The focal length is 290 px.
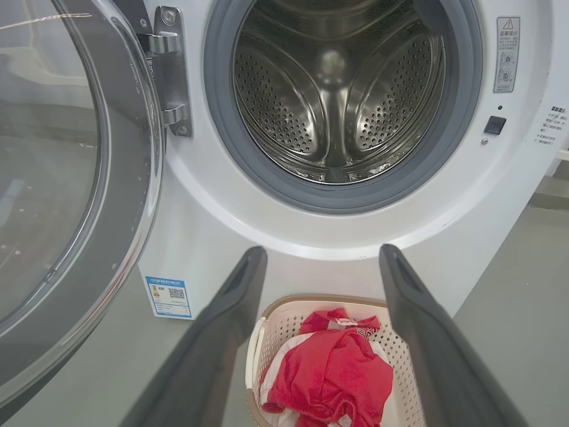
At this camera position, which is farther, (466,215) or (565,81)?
(466,215)

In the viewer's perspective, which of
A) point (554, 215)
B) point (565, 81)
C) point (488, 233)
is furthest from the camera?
point (554, 215)

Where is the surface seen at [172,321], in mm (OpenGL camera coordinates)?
(-218, -212, -578)

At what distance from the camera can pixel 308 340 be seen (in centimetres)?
47.6

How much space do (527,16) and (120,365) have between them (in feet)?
2.475

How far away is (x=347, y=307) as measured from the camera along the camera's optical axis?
19.97 inches

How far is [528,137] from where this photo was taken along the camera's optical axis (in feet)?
1.065

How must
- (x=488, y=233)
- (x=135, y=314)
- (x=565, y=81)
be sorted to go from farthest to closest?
(x=135, y=314)
(x=488, y=233)
(x=565, y=81)

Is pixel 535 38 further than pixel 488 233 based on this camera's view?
No

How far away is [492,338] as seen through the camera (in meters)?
0.621

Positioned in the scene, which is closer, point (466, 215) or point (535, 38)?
point (535, 38)

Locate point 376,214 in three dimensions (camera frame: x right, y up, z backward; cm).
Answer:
(14.5, -0.1, -43.7)

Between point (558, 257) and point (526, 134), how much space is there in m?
1.024

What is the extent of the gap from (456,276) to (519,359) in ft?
1.239

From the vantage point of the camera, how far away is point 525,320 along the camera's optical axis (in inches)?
26.65

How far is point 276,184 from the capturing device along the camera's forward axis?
0.441m

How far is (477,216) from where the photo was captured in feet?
1.290

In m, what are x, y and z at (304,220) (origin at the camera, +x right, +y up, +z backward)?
(0.034, -0.011, -0.463)

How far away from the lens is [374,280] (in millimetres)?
483

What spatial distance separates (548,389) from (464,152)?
1.964 feet

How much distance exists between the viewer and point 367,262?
466mm

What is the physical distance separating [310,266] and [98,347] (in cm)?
39.3

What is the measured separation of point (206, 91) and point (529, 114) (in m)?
0.409
